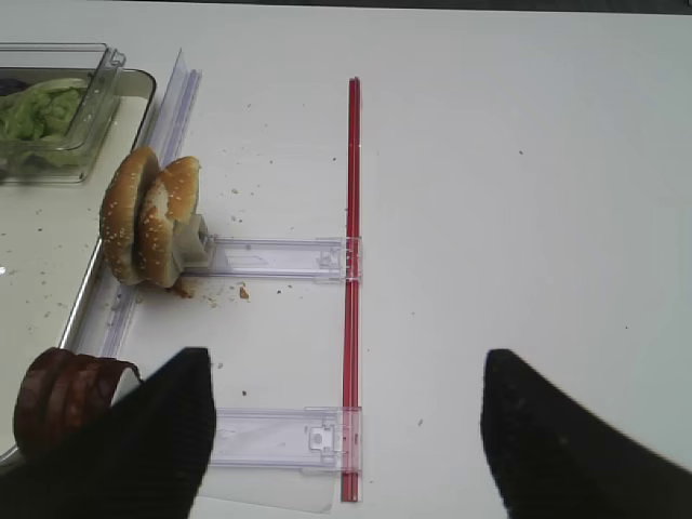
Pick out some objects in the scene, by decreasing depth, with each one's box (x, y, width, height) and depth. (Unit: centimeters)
- clear plastic holder: [148, 50, 53, 115]; 48.8 cm
- clear plastic container: [0, 43, 125, 140]; 47.5 cm
- green lettuce: [0, 78, 88, 63]; 46.7 cm
- metal tray: [0, 69, 156, 397]; 41.7 cm
- clear plastic holder: [184, 237, 176, 44]; 41.1 cm
- clear plastic holder: [101, 285, 35, 73]; 38.5 cm
- red strip: [342, 78, 19, 424]; 35.4 cm
- clear plastic holder: [210, 408, 152, 65]; 32.9 cm

